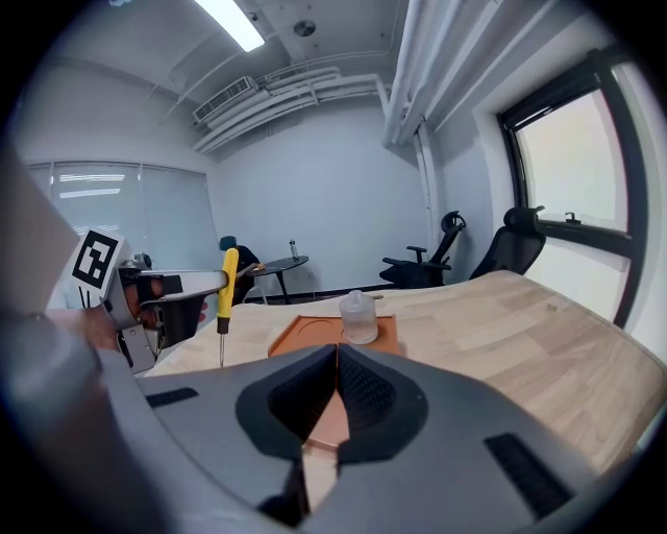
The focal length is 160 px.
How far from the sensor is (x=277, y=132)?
6.006 feet

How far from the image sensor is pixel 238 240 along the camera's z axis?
2.295 metres

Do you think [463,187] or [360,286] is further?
[360,286]

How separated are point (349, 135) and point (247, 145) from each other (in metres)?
1.592

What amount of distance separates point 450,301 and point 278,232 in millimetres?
2210

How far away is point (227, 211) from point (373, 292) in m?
2.665

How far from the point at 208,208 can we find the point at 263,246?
3.651 ft

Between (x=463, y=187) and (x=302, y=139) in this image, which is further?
(x=302, y=139)

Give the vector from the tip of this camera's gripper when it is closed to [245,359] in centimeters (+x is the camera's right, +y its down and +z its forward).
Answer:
(-23.8, 19.9, 24.9)

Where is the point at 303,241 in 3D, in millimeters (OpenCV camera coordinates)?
(-456, -349, 2180)

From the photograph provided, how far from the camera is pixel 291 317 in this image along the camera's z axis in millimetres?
553

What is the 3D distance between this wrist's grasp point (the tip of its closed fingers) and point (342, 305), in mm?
180

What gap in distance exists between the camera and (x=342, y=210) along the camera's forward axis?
1.993m

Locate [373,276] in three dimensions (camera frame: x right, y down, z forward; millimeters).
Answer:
(525, 150, 2164)

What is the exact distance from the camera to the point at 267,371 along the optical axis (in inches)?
2.60

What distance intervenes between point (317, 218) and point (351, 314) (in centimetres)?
196.5

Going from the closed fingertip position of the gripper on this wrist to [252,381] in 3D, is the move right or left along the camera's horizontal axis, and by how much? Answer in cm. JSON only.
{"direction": "left", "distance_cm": 3.2}

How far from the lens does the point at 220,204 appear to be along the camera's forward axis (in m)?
2.169

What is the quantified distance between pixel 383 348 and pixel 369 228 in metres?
1.894

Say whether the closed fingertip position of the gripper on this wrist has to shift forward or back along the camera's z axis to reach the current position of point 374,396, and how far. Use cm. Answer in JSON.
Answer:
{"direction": "back", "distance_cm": 4.3}

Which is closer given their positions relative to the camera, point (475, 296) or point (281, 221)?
point (475, 296)

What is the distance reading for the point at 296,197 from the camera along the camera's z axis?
2.029 meters

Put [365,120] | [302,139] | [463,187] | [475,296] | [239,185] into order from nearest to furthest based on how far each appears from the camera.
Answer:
1. [475,296]
2. [463,187]
3. [365,120]
4. [302,139]
5. [239,185]

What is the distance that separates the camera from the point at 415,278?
1.309 metres

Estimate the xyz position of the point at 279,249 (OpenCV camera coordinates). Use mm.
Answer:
(-838, -244, 2260)

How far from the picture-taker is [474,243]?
1.089 meters

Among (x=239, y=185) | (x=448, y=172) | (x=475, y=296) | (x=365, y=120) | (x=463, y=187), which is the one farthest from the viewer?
(x=239, y=185)
